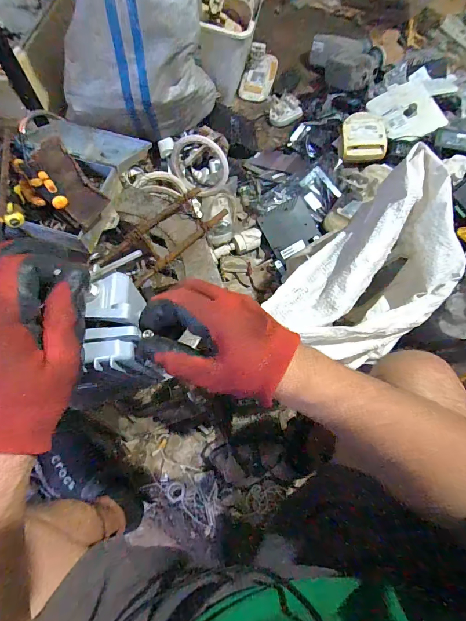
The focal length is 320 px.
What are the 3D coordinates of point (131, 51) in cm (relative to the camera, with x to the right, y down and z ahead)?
(-24.7, -62.9, 78.4)

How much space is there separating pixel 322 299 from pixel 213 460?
1.732 ft

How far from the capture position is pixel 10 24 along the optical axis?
104.2 centimetres

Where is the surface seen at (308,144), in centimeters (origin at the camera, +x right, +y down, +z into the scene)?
(25.0, -55.4, 107.8)

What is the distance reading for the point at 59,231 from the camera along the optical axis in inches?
20.96

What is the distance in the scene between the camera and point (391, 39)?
1294 mm

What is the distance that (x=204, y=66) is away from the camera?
1040mm

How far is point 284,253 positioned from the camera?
0.97 meters

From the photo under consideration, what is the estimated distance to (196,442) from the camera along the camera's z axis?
2.674 ft

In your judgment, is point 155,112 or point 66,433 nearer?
point 66,433

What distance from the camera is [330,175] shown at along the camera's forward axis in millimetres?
944

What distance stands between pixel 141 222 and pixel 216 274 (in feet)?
0.56

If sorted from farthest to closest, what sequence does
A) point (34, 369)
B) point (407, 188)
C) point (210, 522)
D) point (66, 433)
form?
point (210, 522)
point (66, 433)
point (407, 188)
point (34, 369)

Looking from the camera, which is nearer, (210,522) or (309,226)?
(210,522)

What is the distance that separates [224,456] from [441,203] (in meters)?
0.70

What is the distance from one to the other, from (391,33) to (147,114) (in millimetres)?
1097

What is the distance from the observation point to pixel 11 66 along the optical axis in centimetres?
78.2

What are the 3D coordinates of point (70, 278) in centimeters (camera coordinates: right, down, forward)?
(-11.2, -2.2, 22.2)

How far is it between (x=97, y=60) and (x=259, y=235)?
591mm

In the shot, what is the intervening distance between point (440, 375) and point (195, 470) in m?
0.61

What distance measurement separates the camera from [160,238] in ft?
1.93

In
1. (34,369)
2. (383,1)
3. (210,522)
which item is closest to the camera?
(34,369)
